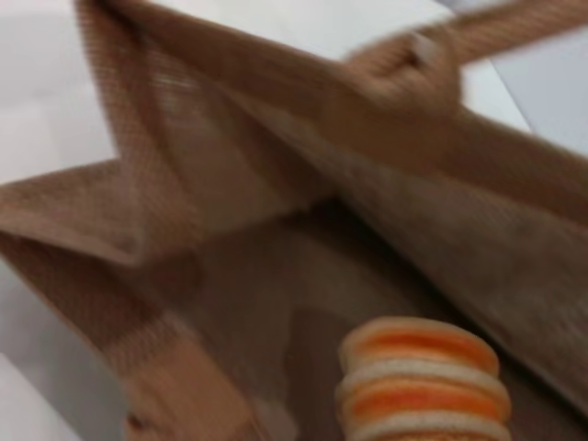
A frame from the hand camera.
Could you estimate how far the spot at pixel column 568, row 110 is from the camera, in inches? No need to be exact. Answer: Around 19 in.
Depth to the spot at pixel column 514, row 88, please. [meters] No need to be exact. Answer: 0.49 m, roughly.
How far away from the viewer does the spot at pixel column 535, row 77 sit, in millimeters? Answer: Somewhere near 492 mm.
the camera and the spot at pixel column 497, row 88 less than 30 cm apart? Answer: no
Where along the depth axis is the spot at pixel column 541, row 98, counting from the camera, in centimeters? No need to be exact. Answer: Around 48 cm.
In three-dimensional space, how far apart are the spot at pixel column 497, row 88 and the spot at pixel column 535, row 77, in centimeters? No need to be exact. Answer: Just about 4 cm.
